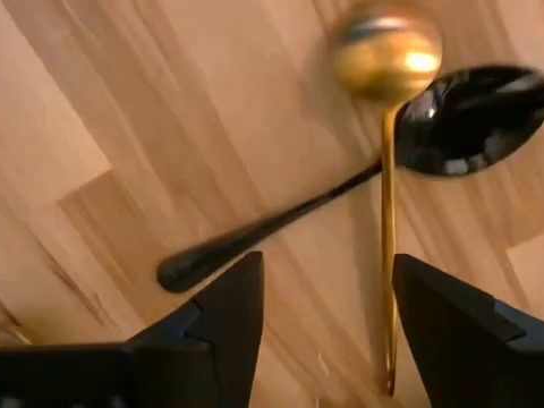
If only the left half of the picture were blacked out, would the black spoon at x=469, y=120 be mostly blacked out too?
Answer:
no
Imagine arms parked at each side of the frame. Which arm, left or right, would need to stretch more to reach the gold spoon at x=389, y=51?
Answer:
left
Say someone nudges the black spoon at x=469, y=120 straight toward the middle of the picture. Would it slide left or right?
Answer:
left
